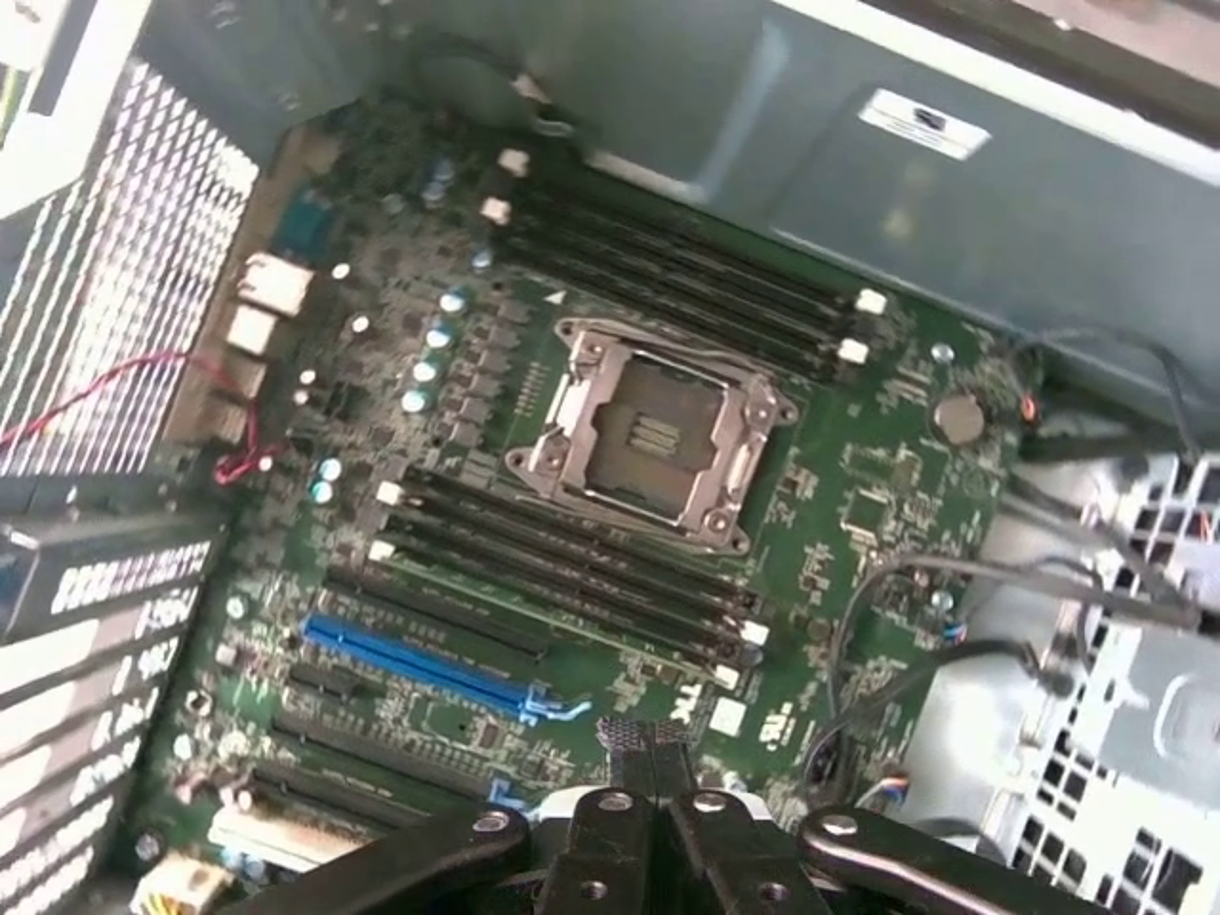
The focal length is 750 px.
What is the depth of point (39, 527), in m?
0.20
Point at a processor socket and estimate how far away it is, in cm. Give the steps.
Location: (658, 424)
Opposite edges: (556, 398), (754, 470)
Apparent span = sqrt((754 - 556)^2 + (470 - 398)^2) = 211 px
Physical span: about 8.5 cm
Distance = focal length * physical span / apparent span = 750 * 8.5 / 211 = 30.2 cm
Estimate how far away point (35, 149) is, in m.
0.16
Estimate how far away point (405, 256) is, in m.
0.30
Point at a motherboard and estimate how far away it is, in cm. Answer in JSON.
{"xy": [612, 439], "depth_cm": 30.1}
